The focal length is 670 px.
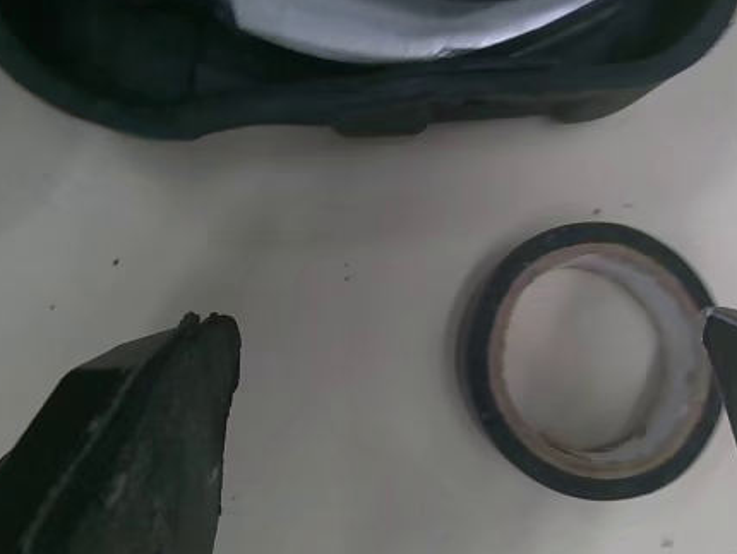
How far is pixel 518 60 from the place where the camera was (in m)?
0.122

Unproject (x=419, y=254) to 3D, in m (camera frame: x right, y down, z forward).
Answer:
(0.010, -0.004, 0.134)

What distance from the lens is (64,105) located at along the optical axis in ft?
0.374

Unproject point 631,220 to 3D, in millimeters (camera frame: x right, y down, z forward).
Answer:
(55, -12, 135)

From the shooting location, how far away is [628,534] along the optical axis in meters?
0.127

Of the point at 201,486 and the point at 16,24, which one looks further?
the point at 16,24

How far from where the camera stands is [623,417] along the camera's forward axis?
0.418ft

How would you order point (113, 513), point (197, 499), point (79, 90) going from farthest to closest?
point (79, 90) → point (197, 499) → point (113, 513)

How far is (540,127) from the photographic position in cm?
13.7

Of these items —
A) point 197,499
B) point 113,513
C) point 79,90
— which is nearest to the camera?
point 113,513

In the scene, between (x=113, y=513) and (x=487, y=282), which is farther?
(x=487, y=282)

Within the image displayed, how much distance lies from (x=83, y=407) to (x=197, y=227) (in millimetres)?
69

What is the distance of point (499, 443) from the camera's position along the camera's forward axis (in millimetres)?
124

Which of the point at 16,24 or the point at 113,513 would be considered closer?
the point at 113,513

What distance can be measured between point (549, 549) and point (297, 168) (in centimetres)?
8.9

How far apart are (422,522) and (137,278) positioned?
0.233 ft

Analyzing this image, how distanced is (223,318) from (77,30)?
0.226 ft

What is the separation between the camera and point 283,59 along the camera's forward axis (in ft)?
0.417

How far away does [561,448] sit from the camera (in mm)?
128

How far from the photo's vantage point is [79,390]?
0.231ft

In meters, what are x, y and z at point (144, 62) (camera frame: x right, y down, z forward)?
(-0.042, -0.040, 0.129)

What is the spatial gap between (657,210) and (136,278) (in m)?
0.105

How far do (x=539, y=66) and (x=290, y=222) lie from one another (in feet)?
0.182
